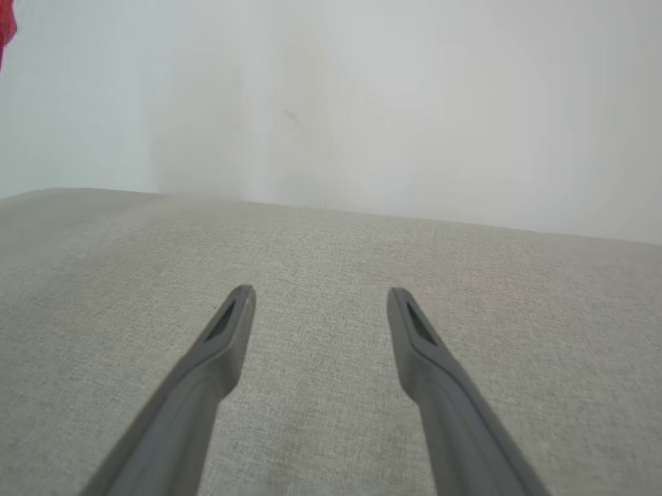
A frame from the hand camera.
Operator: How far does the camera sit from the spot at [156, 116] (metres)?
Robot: 0.629
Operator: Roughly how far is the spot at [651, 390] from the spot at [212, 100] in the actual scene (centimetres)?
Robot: 65.0
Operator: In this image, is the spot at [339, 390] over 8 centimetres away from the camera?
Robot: Yep.
